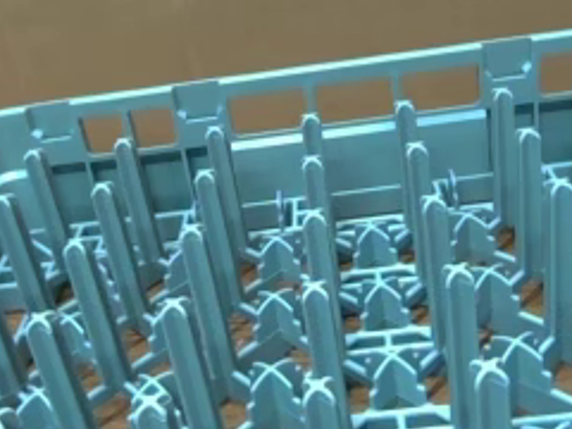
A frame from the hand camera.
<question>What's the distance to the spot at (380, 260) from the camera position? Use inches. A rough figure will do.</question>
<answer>18 inches.</answer>
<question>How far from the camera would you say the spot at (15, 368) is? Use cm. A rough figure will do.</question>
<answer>39 centimeters.</answer>
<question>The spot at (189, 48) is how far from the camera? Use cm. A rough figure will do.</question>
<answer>60 centimeters.</answer>
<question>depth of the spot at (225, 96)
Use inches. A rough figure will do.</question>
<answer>18 inches.</answer>
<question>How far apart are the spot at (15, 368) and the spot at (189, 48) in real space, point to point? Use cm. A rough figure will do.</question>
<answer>30 centimeters.</answer>
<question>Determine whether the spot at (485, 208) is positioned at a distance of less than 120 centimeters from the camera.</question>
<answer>Yep.</answer>
